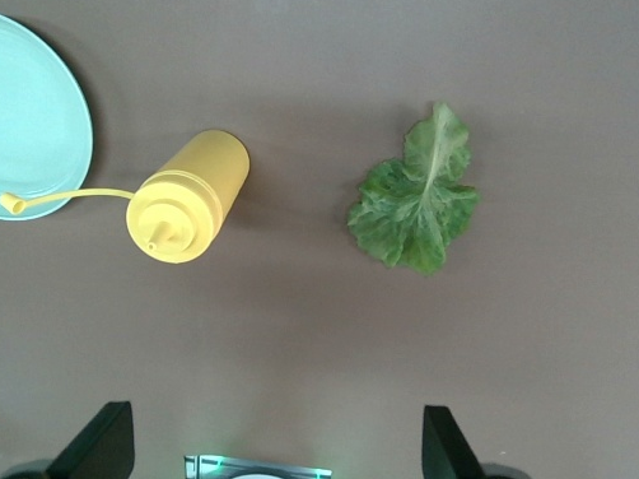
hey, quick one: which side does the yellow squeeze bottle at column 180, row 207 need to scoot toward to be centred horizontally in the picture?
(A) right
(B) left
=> A
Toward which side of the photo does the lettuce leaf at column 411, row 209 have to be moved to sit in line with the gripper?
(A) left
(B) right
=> A
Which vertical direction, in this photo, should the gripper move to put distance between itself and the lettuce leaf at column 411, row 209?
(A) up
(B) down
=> B
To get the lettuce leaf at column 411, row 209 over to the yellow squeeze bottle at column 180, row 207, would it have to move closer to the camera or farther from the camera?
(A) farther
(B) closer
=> B
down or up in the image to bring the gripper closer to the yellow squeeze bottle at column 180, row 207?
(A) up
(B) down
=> A
